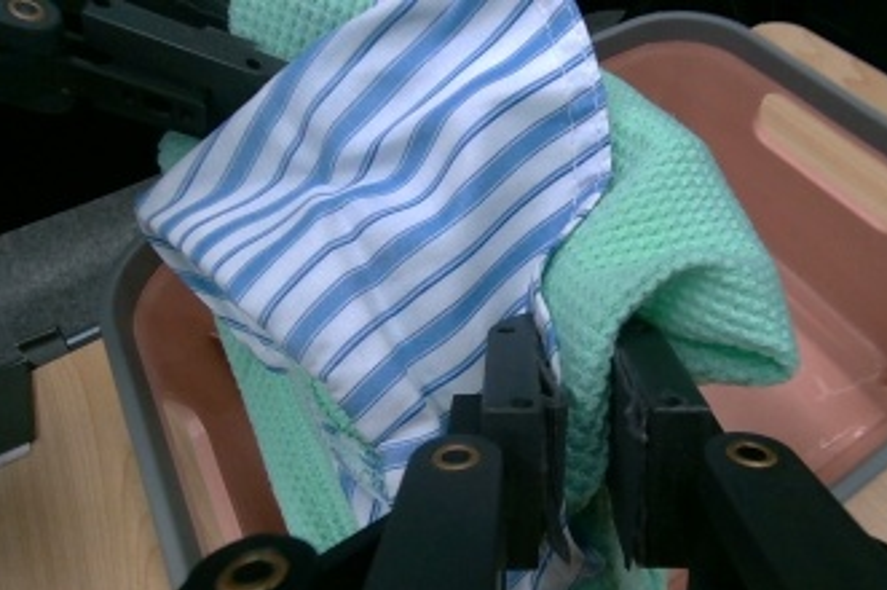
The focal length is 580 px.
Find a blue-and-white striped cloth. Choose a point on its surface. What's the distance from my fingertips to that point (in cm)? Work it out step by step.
Where the fingertips would meet: at (567, 355), depth ~ 11.2 cm
Blue-and-white striped cloth: at (357, 221), depth ~ 10.7 cm
Ahead = object depth - fingertip depth = 10.7 - 11.2 = -0.5 cm
Right of the fingertips ~ -3.9 cm
Down from the fingertips ~ -2.5 cm
Distance = sqrt(ahead**2 + right**2 + down**2) = sqrt((-0.5)**2 + (-3.9)**2 + (-2.5)**2) = 4.7 cm
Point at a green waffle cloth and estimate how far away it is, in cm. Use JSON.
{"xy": [663, 261], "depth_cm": 8.6}
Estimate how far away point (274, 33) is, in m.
0.11
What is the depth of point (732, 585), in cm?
6.3
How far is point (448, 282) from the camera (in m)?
0.10
